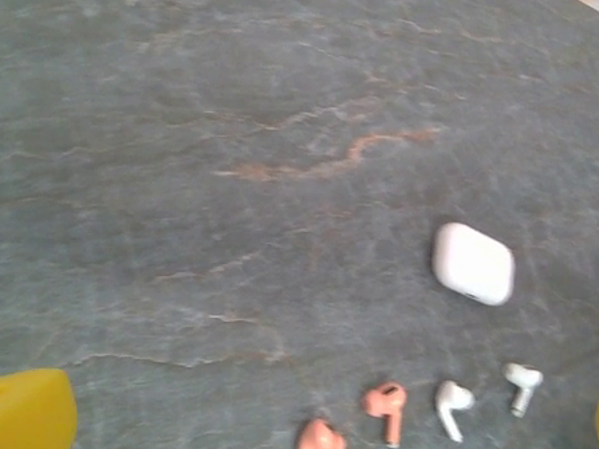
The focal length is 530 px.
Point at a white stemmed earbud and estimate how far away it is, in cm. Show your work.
Position in the image: (452, 398)
Edges: (446, 429), (459, 386)
Span in pixels = sqrt((459 - 446)^2 + (429 - 386)^2) = 45 px
Actual span: about 2.5 cm
Depth = focal length * actual span / span in pixels = 530 * 2.5 / 45 = 29.4 cm
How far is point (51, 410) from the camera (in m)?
0.092
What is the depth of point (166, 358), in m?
0.245
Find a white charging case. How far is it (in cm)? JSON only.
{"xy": [473, 264], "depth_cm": 33.5}
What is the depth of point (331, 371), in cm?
28.3
